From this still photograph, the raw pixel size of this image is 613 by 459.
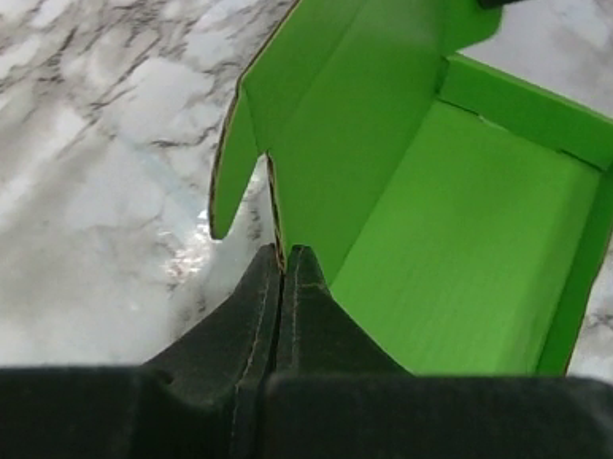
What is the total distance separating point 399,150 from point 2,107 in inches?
6.01

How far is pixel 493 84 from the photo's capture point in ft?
0.82

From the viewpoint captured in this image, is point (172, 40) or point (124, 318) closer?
point (124, 318)

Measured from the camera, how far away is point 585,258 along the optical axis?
9.44 inches

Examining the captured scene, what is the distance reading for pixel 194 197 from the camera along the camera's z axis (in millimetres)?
242

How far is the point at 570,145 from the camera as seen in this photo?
0.26 meters

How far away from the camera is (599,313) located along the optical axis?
0.895ft

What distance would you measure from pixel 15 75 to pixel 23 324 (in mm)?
96

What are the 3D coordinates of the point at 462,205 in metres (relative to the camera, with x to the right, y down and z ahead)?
(0.063, -0.010, 0.251)

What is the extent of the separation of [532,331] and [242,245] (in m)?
0.11

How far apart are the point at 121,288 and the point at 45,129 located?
0.223 ft

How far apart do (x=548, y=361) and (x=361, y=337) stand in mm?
156

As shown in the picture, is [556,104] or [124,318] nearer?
[124,318]

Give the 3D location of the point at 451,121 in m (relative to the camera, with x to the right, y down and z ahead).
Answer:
(0.062, -0.047, 0.264)

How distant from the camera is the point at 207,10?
268 mm

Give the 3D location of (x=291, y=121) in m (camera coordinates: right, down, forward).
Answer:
(-0.003, -0.023, 0.131)

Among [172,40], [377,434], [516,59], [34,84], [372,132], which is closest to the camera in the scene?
[377,434]

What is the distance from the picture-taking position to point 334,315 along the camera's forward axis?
101 mm

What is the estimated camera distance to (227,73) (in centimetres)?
26.1

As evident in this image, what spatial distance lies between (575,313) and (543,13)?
0.17 metres

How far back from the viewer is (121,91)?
24.6cm

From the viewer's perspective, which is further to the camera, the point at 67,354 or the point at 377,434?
the point at 67,354

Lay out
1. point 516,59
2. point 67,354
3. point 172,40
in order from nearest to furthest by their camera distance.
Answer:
1. point 67,354
2. point 172,40
3. point 516,59
